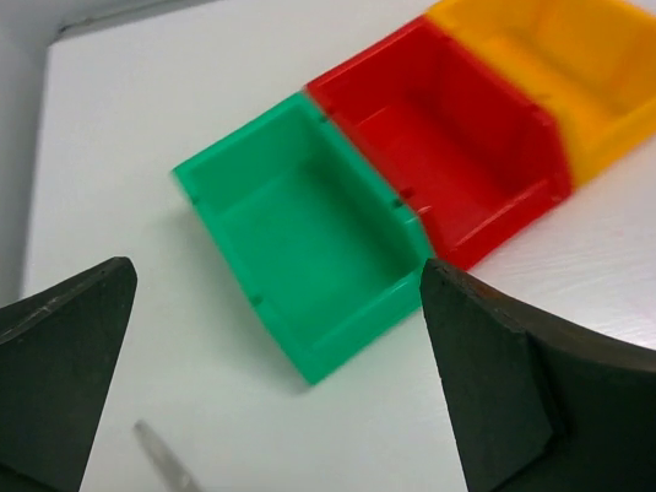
if the hand moves 200 mm straight ahead, does it still fall short of the yellow bin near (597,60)
True or false?
true
sideways offset the yellow bin vs gripper
I need it in mm.
right 266 mm
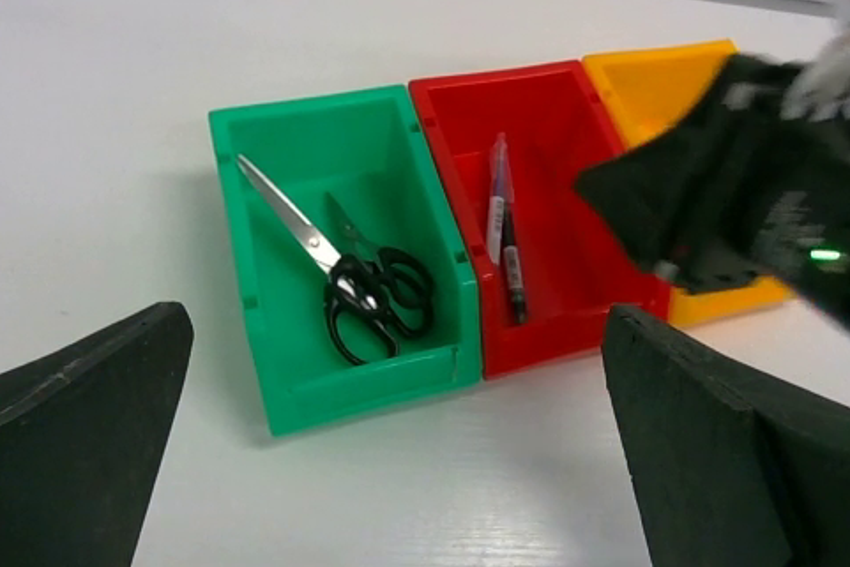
if the hand moves 430 mm straight ahead, does it still fall short of the yellow bin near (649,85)
True or false?
false
sideways offset the yellow bin vs gripper
I need it in mm.
right 165 mm
